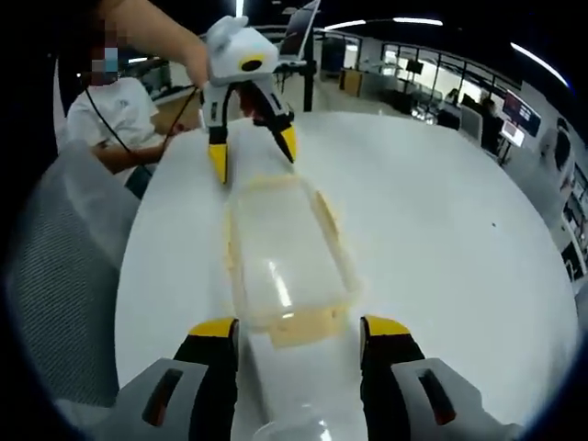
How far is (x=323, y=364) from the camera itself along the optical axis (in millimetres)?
127

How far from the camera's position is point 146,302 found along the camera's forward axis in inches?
5.79

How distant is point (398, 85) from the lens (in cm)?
320.5

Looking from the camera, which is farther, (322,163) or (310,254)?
(322,163)

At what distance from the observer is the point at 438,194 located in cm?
27.2

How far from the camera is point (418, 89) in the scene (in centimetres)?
290.7

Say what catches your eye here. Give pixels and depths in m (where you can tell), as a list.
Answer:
- container [285, 263]: 0.187 m
- seated person [115, 115]

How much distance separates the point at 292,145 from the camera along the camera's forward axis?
245mm

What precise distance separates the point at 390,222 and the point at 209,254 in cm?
21.6

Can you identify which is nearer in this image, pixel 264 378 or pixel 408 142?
pixel 264 378

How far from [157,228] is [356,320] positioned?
0.256 meters

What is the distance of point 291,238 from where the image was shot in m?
0.206

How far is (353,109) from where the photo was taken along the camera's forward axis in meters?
2.963

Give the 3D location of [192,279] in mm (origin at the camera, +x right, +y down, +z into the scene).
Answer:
(-105, 53, 170)

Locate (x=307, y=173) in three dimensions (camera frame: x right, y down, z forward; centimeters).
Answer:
(1.5, -8.1, 28.4)

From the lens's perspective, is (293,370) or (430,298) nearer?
(293,370)

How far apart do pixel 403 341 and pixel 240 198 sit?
23.3 cm

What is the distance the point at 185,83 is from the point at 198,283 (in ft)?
14.579
